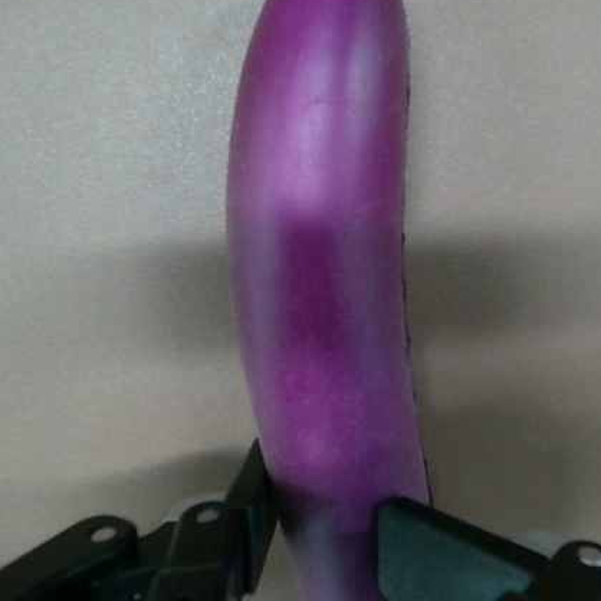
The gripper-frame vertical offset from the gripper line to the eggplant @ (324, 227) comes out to 7.4 cm up.
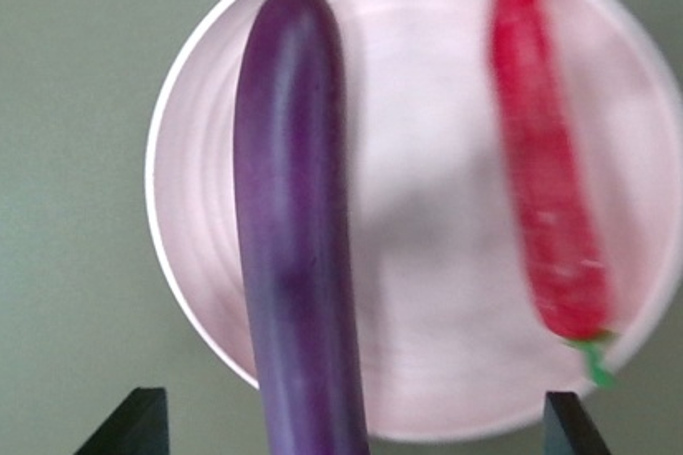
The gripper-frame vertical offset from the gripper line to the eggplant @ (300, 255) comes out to 2.5 cm up.
